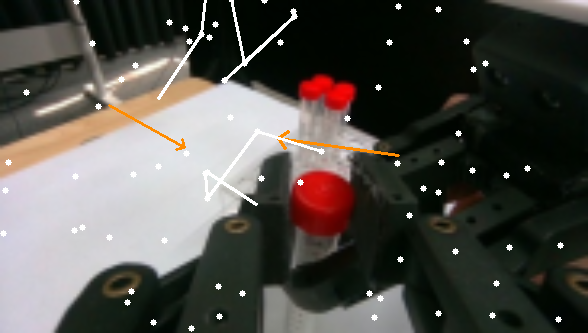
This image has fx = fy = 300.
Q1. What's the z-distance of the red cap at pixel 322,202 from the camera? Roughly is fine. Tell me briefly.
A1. Depth: 0.09 m.

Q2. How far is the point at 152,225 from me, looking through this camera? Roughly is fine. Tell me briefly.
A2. Depth: 0.30 m.

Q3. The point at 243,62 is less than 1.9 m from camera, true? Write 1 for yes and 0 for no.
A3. 1

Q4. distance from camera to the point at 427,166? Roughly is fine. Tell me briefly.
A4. That's 0.13 m.

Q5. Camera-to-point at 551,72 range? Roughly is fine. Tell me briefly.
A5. Roughly 0.10 m from the viewpoint.

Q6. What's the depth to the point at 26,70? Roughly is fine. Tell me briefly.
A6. Roughly 1.69 m from the viewpoint.

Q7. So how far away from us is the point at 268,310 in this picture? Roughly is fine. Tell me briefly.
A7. The point at 268,310 sits about 0.25 m away.

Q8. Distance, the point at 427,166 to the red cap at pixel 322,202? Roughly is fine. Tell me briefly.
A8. 0.07 m or so.

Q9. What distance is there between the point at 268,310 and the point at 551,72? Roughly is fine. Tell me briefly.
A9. It's about 0.23 m.

